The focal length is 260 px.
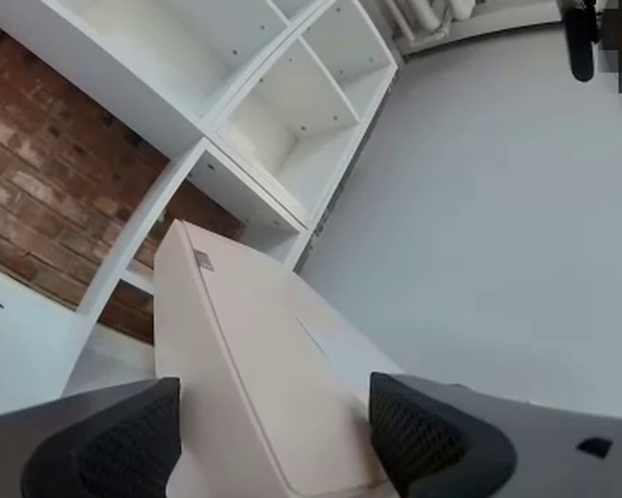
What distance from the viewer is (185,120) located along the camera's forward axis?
0.35 m

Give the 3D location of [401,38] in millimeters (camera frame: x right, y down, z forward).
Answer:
(518, -1140, 1189)

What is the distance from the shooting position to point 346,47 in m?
0.71

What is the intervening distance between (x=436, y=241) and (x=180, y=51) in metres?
0.84

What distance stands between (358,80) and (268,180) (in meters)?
0.57

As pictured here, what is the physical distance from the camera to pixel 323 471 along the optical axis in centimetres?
6.1

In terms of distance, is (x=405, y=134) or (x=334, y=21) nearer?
(x=334, y=21)

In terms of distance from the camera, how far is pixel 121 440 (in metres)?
0.04

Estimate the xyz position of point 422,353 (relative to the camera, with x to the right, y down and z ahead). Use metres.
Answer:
(0.271, 0.248, 0.584)

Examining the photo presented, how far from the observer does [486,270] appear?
23.16 inches

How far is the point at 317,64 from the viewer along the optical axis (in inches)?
20.13

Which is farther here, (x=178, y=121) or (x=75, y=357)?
(x=178, y=121)

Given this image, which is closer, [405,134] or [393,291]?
[393,291]

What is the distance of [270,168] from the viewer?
73.0cm

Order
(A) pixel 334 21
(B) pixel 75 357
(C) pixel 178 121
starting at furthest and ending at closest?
(A) pixel 334 21 > (C) pixel 178 121 > (B) pixel 75 357

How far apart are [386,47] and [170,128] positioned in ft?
2.24

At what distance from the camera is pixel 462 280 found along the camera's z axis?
0.61m

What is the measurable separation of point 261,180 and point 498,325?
0.59 meters

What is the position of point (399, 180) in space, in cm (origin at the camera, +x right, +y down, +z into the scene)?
(32.1, -24.4, 91.2)

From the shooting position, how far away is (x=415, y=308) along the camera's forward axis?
0.65 metres

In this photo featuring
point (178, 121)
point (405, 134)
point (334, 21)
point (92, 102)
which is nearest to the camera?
point (178, 121)

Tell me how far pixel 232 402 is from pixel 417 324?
2.118ft

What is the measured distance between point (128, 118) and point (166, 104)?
185 mm
